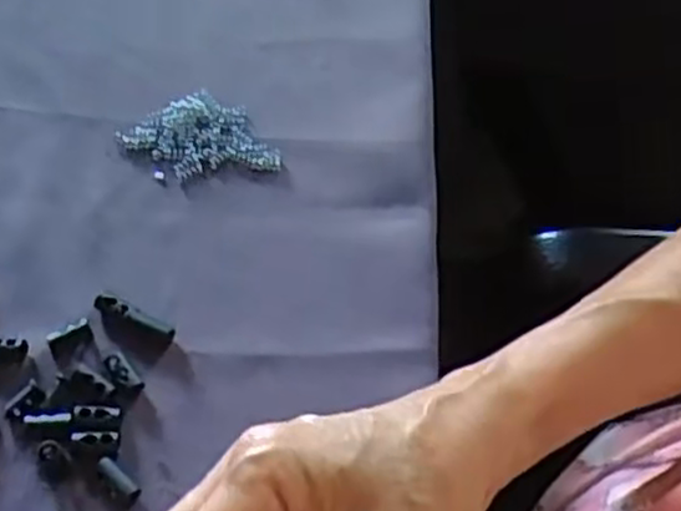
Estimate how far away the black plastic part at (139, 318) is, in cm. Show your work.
Edges: (94, 299), (175, 334)
Physical size ≈ 3.7 cm
Size in pixels = √((175 − 94)² + (334 − 299)²) = 88 px
Focal length ≈ 870 px
Depth = focal length × physical size / size in pixels = 870 × 3.7 / 88 = 36.6 cm
